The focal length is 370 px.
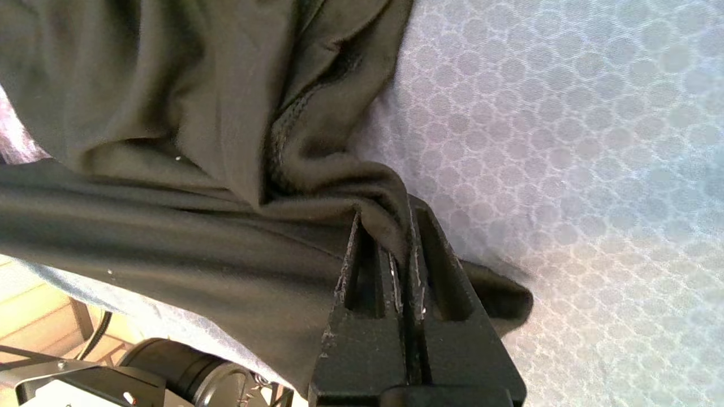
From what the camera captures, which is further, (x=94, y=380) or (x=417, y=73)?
(x=94, y=380)

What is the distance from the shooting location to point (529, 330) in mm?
136

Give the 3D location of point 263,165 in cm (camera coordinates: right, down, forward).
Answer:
(-3.5, -1.4, 13.0)

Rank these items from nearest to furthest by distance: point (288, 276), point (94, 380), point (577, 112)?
point (577, 112) < point (288, 276) < point (94, 380)

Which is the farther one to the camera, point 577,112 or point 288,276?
point 288,276

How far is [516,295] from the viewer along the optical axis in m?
0.127

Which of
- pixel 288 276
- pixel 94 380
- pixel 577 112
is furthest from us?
pixel 94 380

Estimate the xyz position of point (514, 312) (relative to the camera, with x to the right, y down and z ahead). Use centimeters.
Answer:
(5.4, 3.8, 12.8)

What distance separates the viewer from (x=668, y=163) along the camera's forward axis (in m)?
0.100

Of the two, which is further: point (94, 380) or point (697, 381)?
point (94, 380)

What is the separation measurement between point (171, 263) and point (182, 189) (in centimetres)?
3.4

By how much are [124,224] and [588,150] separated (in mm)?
192

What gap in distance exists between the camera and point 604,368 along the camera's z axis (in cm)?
12.9

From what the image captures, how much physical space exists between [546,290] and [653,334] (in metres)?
0.034

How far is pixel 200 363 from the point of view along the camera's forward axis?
1.744ft

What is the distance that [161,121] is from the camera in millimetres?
153

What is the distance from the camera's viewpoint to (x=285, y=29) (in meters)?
0.118

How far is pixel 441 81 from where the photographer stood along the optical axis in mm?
119

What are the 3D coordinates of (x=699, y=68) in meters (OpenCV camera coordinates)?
(0.086, -0.034, 0.091)

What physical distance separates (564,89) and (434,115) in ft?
0.128

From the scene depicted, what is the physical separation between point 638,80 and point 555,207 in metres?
0.042

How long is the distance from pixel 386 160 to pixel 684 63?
0.283 ft

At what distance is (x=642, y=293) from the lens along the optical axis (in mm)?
115
